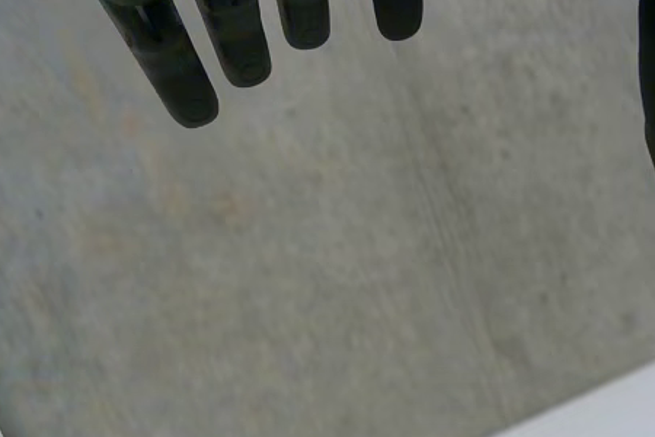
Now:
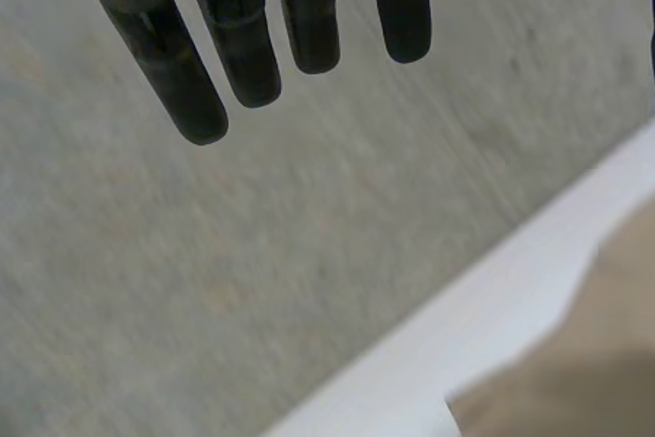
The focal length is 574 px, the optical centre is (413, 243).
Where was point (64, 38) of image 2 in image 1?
[209, 190]
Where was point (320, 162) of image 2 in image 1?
[372, 335]
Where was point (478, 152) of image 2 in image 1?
[496, 358]
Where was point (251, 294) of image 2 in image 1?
[283, 425]
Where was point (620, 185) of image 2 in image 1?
[601, 423]
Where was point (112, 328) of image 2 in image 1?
[164, 423]
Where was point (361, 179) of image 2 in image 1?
[399, 356]
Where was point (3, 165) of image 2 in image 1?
[128, 273]
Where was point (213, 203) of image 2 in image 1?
[278, 344]
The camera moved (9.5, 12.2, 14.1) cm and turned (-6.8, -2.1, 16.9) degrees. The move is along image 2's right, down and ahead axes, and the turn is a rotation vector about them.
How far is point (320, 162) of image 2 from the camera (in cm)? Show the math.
Same point in image 1: (372, 335)
Lens distortion: small
With the camera's turn undone = (372, 335) rotated by (6.8, 2.1, -16.9) degrees = (411, 272)
Shift in y = 272 − 162 = 110 px
Pixels from centre = 272 − 243 = 29 px
Depth = (focal length × move down − pixels from centre × move ahead) ÷ shift = (574 × 12.2 − 29 × 14.1) ÷ 110 = (7002.8 − 408.9) ÷ 110 = 6593.9 ÷ 110 = 59.9 cm
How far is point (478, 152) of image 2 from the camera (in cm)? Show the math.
Same point in image 1: (496, 358)
Lens distortion: small
With the camera's turn undone = (496, 358) rotated by (6.8, 2.1, -16.9) degrees = (536, 258)
Shift in y = 258 − 152 = 106 px
Pixels from centre = 258 − 243 = 15 px
Depth = (focal length × move down − pixels from centre × move ahead) ÷ shift = (574 × 12.2 − 15 × 14.1) ÷ 106 = (7002.8 − 211.5) ÷ 106 = 6791.3 ÷ 106 = 64.1 cm
